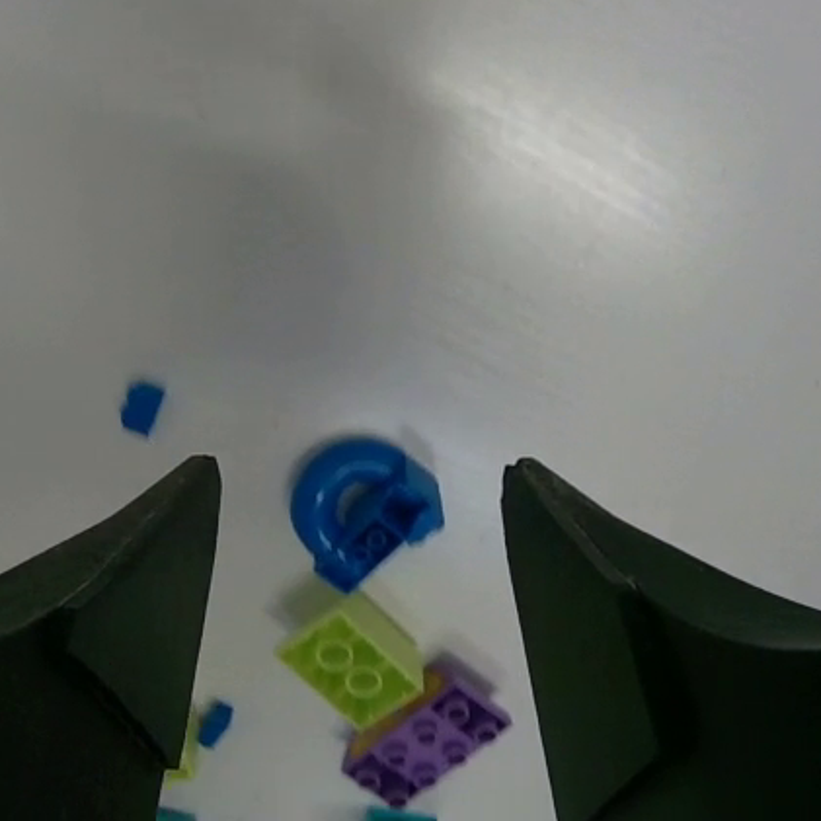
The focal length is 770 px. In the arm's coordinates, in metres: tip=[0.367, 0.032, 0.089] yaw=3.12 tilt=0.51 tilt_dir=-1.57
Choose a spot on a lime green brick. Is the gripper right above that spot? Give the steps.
Lime green brick: at (355, 656)
Spot straight below the gripper: (365, 317)
Gap right in the image ≈ -0.005 m
Gap up in the image ≈ -0.120 m
Image right, in the arm's axes = (cos(yaw), sin(yaw)) = (cos(3.12), sin(3.12)) = (-1.000, 0.022)
Image up, in the arm's axes = (-sin(yaw), cos(yaw)) = (-0.022, -1.000)
Move = gap right × image right + gap up × image up = -0.005 × (-1.000, 0.022) + (-0.120) × (-0.022, -1.000) = (0.008, 0.120) m
Target = tip + move = (0.367, 0.032) + (0.008, 0.120) = (0.375, 0.152) m
Length of the move = √(0.008² + 0.120²) = 0.120 m
Lined up (within 0.02 m)? 0.120 ≥ 0.02, so no
